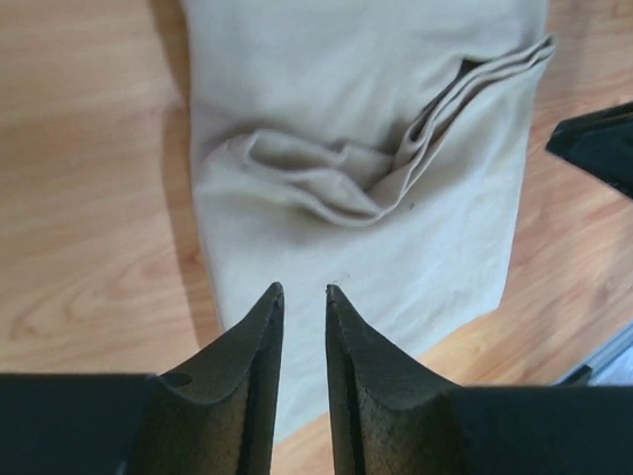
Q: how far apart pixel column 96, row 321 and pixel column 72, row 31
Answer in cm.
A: 11.6 centimeters.
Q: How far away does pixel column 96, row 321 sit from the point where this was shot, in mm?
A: 191 millimeters.
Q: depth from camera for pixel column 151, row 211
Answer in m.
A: 0.186 meters.
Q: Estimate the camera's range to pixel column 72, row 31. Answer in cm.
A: 14.5 centimeters.
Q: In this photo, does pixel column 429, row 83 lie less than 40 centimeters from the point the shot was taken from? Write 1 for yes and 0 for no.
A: 1
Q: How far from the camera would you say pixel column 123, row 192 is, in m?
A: 0.176 meters.
